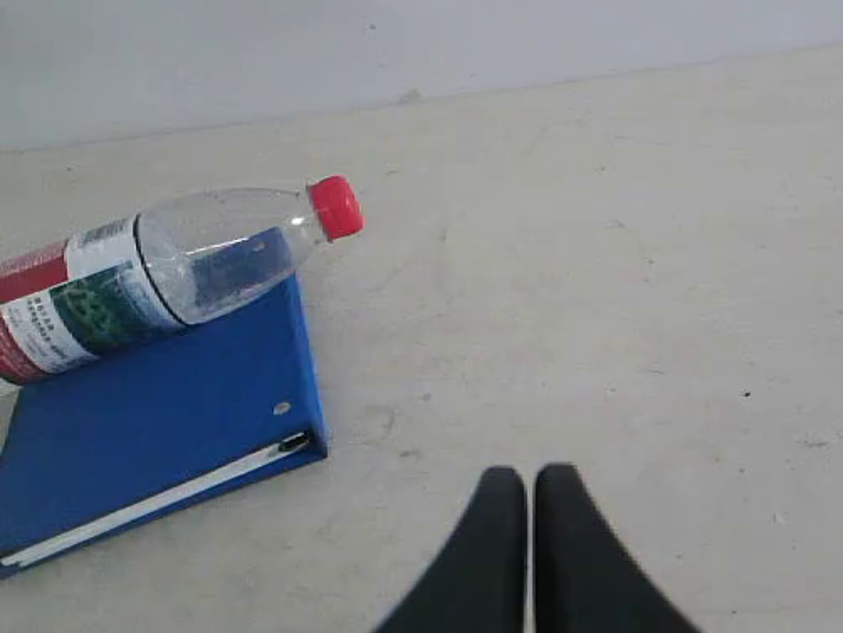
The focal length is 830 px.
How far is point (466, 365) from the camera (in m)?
0.411
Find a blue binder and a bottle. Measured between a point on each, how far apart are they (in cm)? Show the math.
Blue binder: pixel (125, 440), depth ≈ 39.0 cm
Bottle: pixel (173, 267), depth ≈ 41.1 cm
Offset in the image plane ≈ 8.3 cm
Depth offset = 41.1 - 39.0 = 2.1 cm
Straight-line distance = sqrt(offset in the image plane^2 + depth offset^2) = sqrt(8.3^2 + 2.1^2) = 8.6 cm
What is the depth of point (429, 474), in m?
0.358
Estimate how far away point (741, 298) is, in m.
0.411
